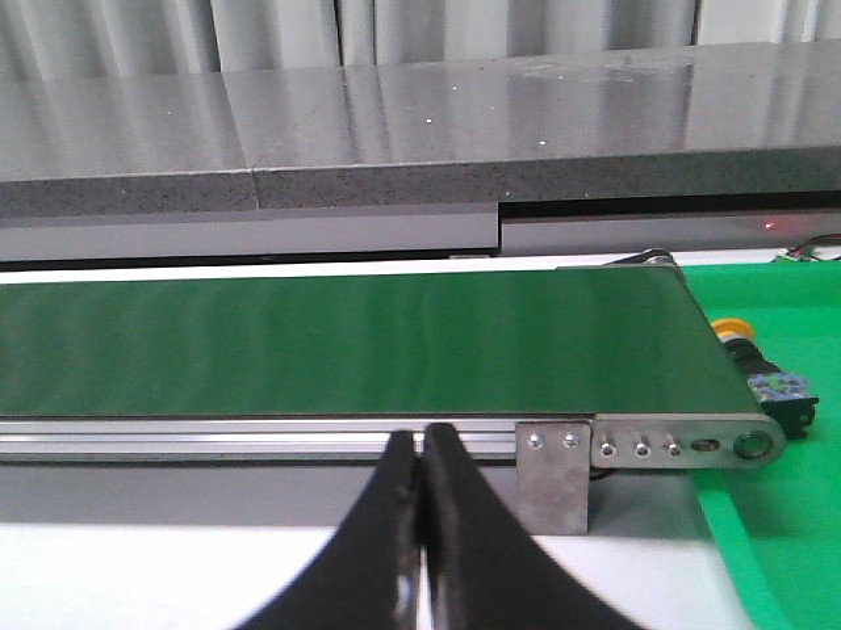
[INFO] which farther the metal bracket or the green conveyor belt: green conveyor belt
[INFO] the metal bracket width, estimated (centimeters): 3
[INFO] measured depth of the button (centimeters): 39
